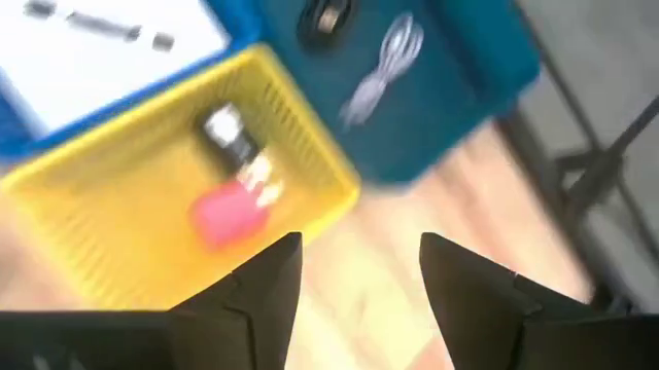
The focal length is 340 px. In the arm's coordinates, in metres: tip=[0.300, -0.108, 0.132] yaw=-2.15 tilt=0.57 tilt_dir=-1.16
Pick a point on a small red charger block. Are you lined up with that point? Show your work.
Small red charger block: at (230, 217)
Spot straight below the gripper: (278, 232)
Error right in the picture ≈ -0.037 m
Error up in the picture ≈ 0.011 m
Picture right, in the arm's axes = (cos(yaw), sin(yaw)) = (cos(-2.15), sin(-2.15)) = (-0.547, -0.837)
Picture up, in the arm's axes = (-sin(yaw), cos(yaw)) = (0.837, -0.547)
Move = error right × picture right + error up × picture up = -0.037 × (-0.547, -0.837) + 0.011 × (0.837, -0.547) = (0.029, 0.025) m
Goal = tip + move = (0.300, -0.108) + (0.029, 0.025) = (0.329, -0.083) m
Distance to move = √(0.029² + 0.025²) = 0.038 m
Lined up (within 0.02 m)? 0.038 ≥ 0.02, so no
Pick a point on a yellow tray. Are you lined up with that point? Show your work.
Yellow tray: at (104, 194)
Spot straight below the gripper: (278, 232)
Error right in the picture ≈ -0.115 m
Error up in the picture ≈ 0.025 m
Picture right, in the arm's axes = (cos(yaw), sin(yaw)) = (cos(-2.15), sin(-2.15)) = (-0.547, -0.837)
Picture up, in the arm's axes = (-sin(yaw), cos(yaw)) = (0.837, -0.547)
Move = error right × picture right + error up × picture up = -0.115 × (-0.547, -0.837) + 0.025 × (0.837, -0.547) = (0.084, 0.083) m
Goal = tip + move = (0.300, -0.108) + (0.084, 0.083) = (0.384, -0.025) m
Distance to move = √(0.084² + 0.083²) = 0.118 m
Lined up (within 0.02 m)? 0.118 ≥ 0.02, so no
